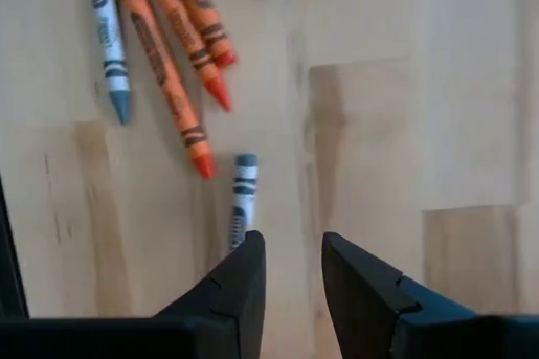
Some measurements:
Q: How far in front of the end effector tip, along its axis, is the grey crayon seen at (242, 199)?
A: About 3.6cm.
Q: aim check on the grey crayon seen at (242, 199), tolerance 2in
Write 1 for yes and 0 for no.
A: 1
